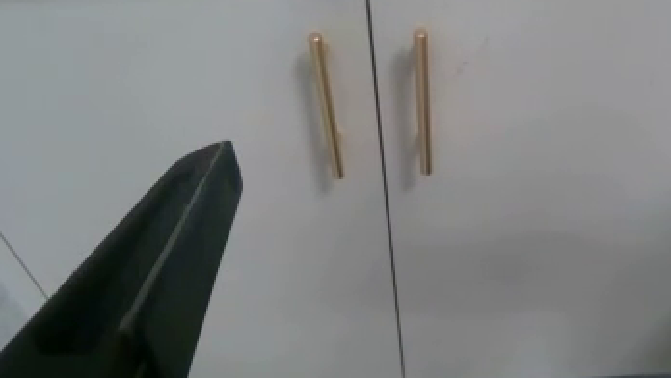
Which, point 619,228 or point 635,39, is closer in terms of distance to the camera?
point 635,39

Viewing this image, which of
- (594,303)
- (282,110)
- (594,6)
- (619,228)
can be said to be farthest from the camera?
(594,303)

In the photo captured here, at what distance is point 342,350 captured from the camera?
80.8 cm

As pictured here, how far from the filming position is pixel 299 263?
684 millimetres

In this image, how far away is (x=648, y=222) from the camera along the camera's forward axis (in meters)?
0.629

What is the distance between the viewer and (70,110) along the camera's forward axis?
0.546 meters

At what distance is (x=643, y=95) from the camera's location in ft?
1.687

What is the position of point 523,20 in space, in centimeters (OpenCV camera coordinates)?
(14.5, -13.1, 46.8)

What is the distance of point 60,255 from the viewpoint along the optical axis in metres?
0.675

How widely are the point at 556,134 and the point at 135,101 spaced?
0.361 meters

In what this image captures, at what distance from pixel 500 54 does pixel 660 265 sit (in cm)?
36.7

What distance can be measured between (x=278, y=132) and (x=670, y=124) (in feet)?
1.161

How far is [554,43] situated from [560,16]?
0.079 feet

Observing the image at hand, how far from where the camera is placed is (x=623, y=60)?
489 mm

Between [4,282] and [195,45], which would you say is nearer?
[195,45]

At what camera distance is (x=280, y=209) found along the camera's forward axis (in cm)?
62.4

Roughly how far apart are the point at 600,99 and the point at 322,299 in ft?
1.254

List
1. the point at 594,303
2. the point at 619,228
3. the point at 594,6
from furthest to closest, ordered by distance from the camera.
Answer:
the point at 594,303 > the point at 619,228 > the point at 594,6

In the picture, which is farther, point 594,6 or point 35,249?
point 35,249

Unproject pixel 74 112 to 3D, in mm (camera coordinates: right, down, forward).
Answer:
(-212, -63, 546)

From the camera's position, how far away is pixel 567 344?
79.7cm

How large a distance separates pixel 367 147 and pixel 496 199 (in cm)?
14.6

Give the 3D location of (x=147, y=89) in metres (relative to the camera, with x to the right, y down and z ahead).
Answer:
(-0.149, -0.080, 0.527)
